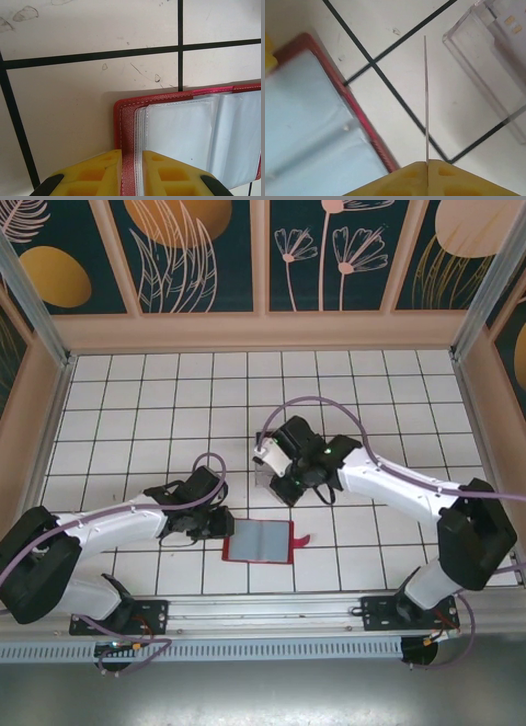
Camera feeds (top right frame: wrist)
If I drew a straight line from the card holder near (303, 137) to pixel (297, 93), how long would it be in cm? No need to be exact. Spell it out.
three centimetres
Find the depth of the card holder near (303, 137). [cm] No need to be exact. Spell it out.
twenty centimetres
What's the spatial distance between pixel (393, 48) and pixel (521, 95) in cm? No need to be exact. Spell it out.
eleven centimetres
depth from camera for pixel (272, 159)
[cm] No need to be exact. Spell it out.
twenty-one centimetres
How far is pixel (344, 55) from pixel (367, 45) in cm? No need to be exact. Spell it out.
two centimetres
